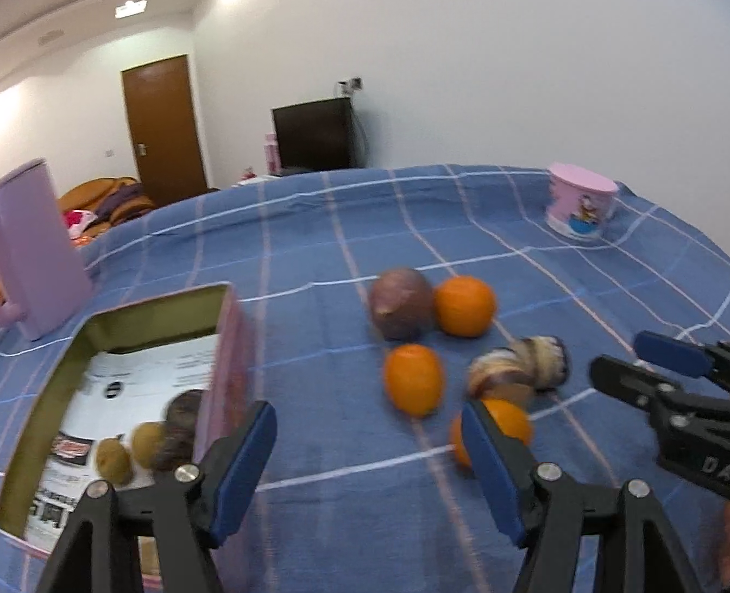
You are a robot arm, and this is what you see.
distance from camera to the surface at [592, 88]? ~69.9 cm
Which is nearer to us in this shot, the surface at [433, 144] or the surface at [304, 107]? The surface at [433, 144]
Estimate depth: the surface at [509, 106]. ~97.5 cm
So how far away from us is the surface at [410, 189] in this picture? ~42.5 cm
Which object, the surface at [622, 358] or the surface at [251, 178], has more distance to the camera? The surface at [251, 178]
